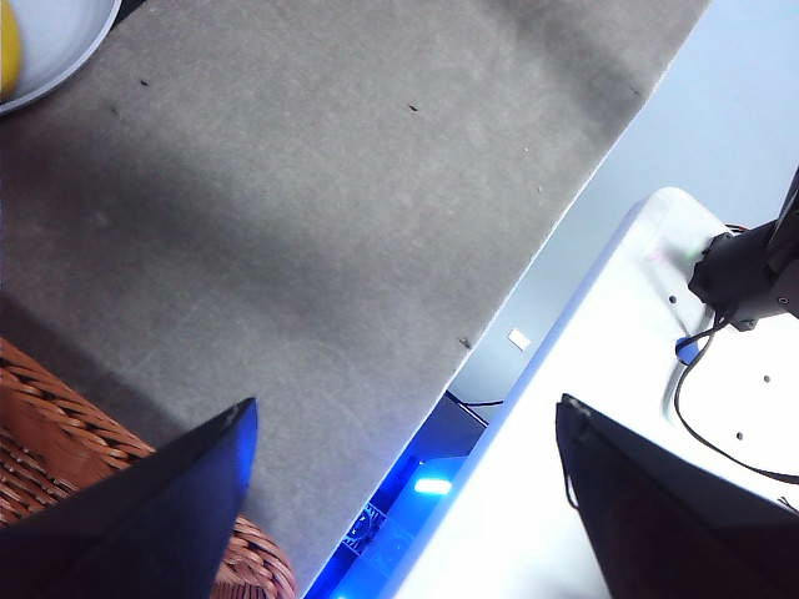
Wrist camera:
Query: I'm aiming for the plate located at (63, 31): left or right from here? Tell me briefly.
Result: The plate located at (63, 31) is positioned to the gripper's left.
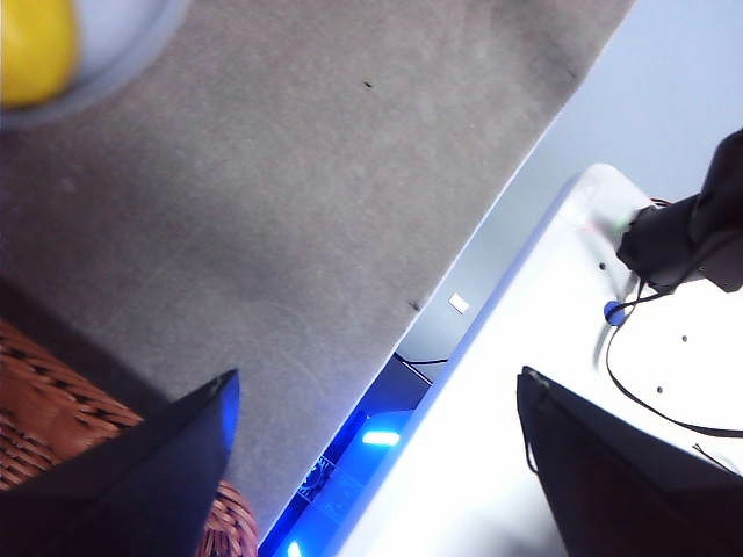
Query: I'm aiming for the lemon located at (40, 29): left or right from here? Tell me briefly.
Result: The lemon located at (40, 29) is positioned to the gripper's left.
